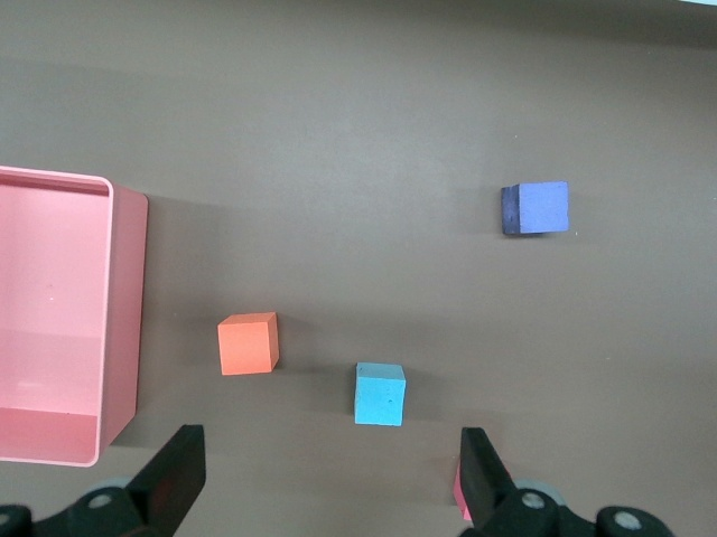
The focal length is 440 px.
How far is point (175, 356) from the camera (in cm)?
57.6
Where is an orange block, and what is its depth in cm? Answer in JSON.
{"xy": [248, 336], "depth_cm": 51.5}
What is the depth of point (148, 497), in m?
0.113
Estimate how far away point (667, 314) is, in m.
0.590
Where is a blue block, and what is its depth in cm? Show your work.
Location: (379, 380)
Edge pixels: (378, 425), (381, 363)
Apparent size = sqrt((381 - 378)**2 + (425 - 363)**2) = 62 px
Real size ~ 7.8 cm
Distance = focal length * real size / apparent size = 440 * 7.8 / 62 = 55.4 cm
